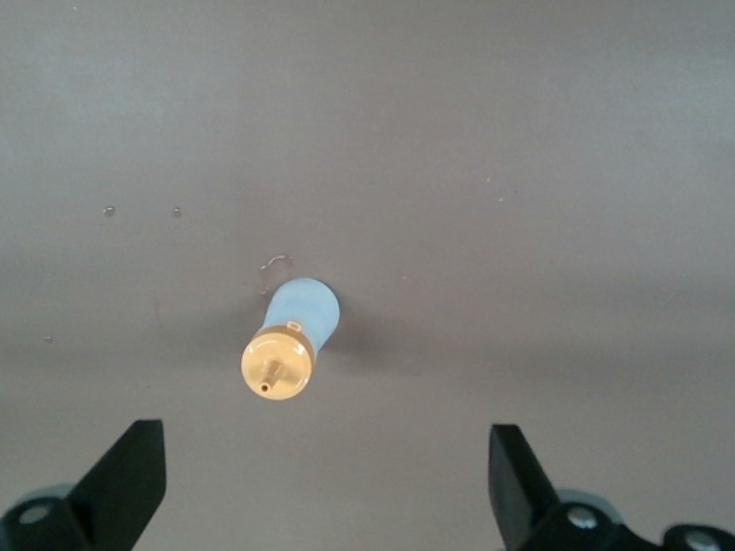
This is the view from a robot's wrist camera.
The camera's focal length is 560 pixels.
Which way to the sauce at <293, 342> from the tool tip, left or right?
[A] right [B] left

B

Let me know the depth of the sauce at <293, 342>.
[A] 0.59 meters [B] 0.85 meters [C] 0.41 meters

C

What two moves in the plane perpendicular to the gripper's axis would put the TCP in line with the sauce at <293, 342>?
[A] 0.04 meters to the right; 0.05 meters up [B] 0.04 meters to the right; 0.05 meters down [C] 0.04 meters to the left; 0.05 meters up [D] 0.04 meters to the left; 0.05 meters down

D

